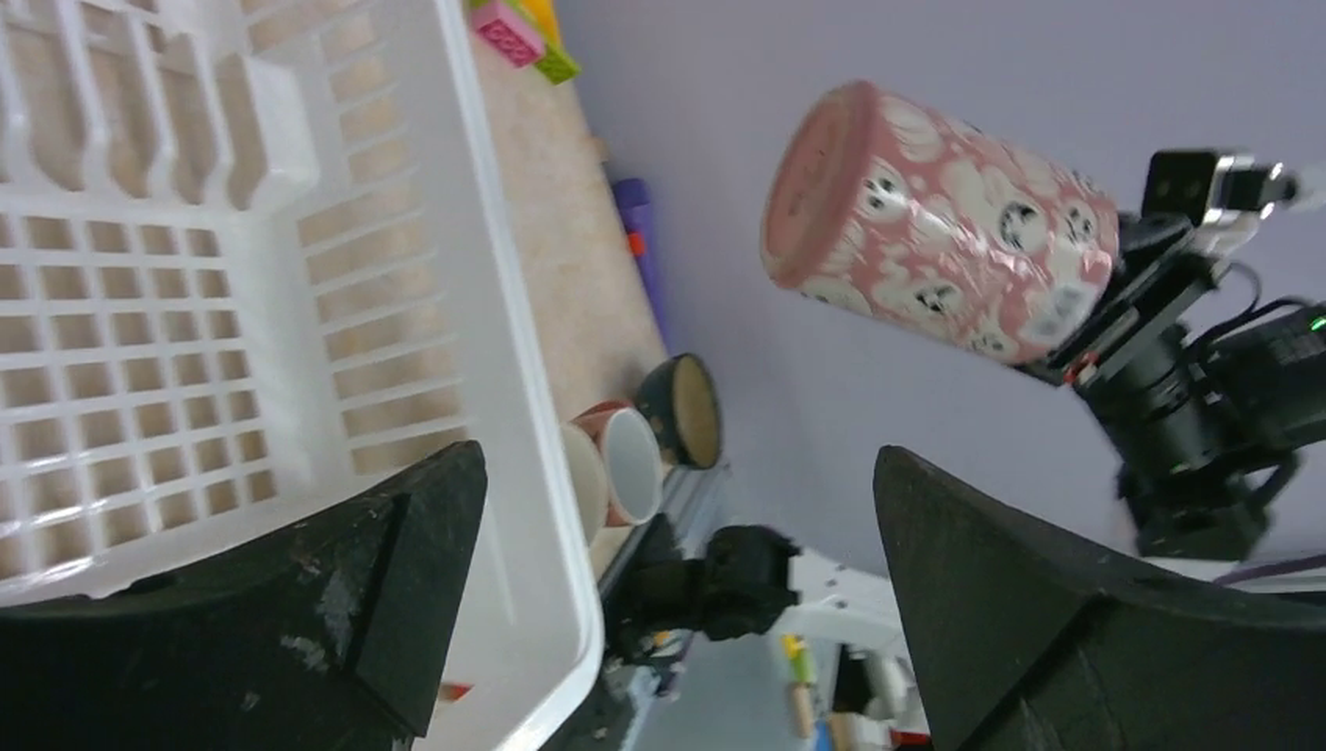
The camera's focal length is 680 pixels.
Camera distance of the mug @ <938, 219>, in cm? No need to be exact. Maybe 24 centimeters.
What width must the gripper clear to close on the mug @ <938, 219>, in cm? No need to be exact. roughly 8 centimeters
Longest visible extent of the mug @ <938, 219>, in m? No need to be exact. Around 0.13 meters, longest side.
